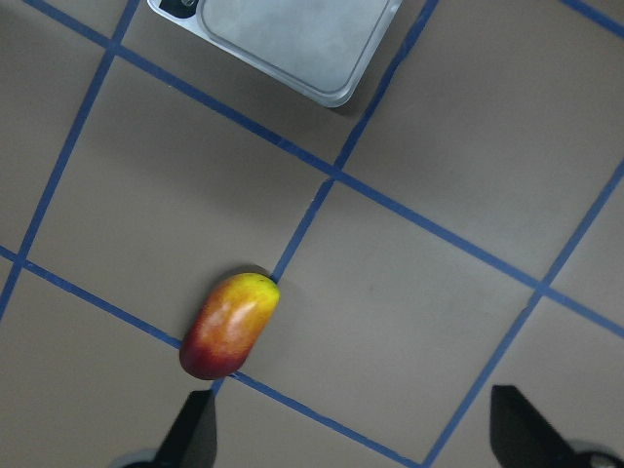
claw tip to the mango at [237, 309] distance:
26.4 cm
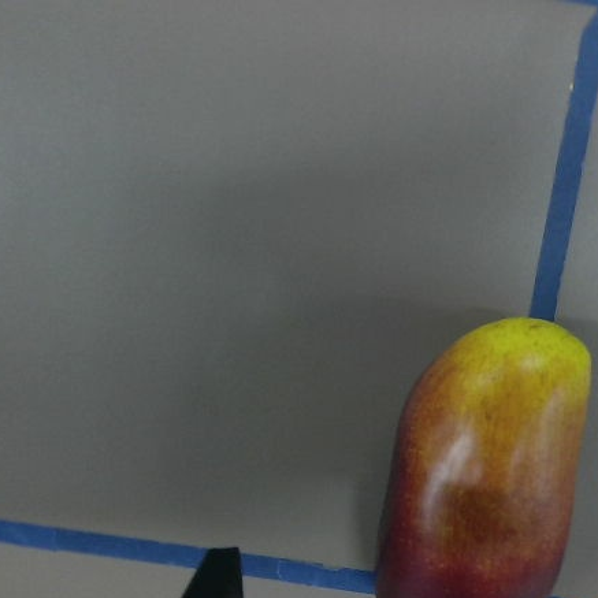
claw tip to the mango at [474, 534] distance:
3.8 cm
